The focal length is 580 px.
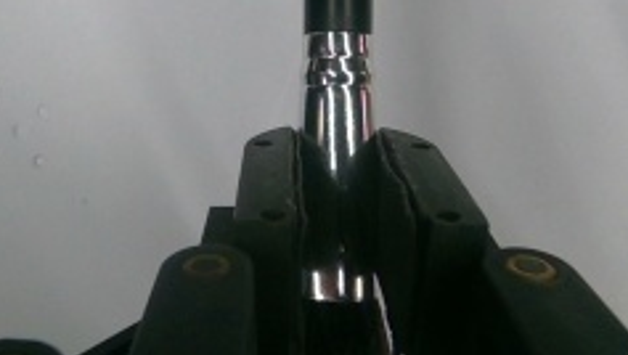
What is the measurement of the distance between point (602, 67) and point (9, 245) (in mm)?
192

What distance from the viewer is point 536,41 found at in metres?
0.179

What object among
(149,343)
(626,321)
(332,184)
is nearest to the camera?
(149,343)

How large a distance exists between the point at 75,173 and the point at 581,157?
0.157 m

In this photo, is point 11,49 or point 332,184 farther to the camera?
point 11,49

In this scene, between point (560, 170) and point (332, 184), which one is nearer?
point (332, 184)

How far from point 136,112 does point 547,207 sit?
131 mm

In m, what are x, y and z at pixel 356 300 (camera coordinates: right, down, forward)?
(0.007, 0.019, 0.092)

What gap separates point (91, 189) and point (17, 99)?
0.035 metres

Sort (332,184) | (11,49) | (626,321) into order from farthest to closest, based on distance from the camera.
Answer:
(626,321)
(11,49)
(332,184)

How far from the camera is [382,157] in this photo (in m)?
0.095

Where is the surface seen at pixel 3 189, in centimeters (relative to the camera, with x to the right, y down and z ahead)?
(-9.5, 0.4, 17.2)

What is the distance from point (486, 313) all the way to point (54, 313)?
0.490 feet

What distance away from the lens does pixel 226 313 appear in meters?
0.063

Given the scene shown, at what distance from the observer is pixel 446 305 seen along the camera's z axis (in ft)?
0.257

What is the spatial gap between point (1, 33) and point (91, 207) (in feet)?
0.191

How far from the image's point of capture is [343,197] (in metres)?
0.094

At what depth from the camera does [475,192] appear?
183 mm

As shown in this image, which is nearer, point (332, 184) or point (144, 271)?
point (332, 184)

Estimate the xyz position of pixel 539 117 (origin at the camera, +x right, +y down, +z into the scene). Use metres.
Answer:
(0.070, -0.019, 0.182)

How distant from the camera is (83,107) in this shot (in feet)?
0.558

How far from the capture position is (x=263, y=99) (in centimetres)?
17.4

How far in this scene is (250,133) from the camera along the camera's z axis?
0.175 metres
